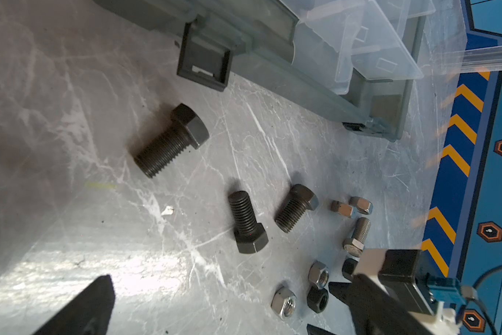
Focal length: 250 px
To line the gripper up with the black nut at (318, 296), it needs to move 9.9 centimetres right.
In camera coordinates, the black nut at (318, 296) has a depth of 27.8 centimetres.
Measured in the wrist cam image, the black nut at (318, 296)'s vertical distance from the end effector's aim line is 17.5 centimetres down.
